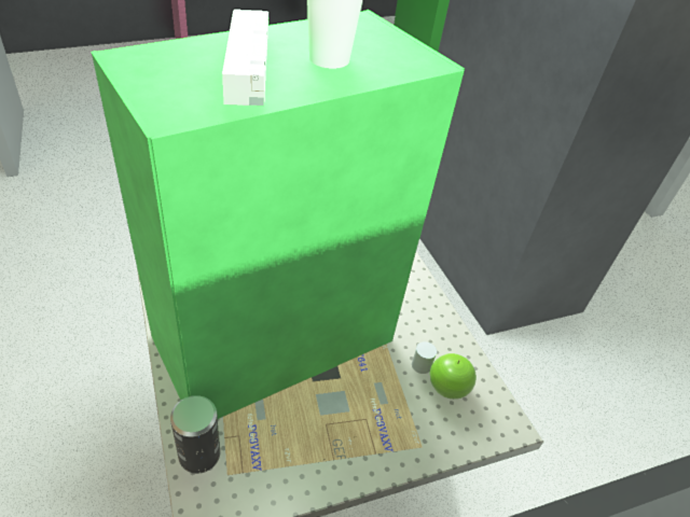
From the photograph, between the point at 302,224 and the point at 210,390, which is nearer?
the point at 302,224

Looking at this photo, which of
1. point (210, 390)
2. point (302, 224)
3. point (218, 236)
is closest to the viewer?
point (218, 236)

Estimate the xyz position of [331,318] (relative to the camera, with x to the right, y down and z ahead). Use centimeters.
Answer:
(-2.3, 9.8, 91.0)

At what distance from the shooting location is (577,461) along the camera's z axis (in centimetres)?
178.0

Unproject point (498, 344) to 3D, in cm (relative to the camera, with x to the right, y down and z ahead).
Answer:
(56.5, 31.7, 209.4)

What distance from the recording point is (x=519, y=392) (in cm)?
194.5

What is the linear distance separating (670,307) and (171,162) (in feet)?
7.68

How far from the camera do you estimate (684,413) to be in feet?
6.44

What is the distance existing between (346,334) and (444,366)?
0.18 m

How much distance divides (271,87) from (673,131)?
1481mm

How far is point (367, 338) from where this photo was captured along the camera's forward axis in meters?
1.02

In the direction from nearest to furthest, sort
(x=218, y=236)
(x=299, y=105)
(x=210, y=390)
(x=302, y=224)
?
(x=299, y=105), (x=218, y=236), (x=302, y=224), (x=210, y=390)

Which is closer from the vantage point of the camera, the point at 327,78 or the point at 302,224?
the point at 327,78

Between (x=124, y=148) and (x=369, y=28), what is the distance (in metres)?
0.38

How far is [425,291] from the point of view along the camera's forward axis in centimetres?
119.2

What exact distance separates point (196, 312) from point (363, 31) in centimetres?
45.1

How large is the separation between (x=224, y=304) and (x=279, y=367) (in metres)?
0.22

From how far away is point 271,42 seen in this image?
0.72 meters

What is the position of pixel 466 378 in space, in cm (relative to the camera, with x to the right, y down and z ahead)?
(20.4, 20.4, 95.8)

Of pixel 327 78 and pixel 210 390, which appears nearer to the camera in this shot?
pixel 327 78

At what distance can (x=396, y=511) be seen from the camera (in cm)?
159.5

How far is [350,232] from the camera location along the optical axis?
79.4cm

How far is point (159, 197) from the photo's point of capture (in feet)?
1.90
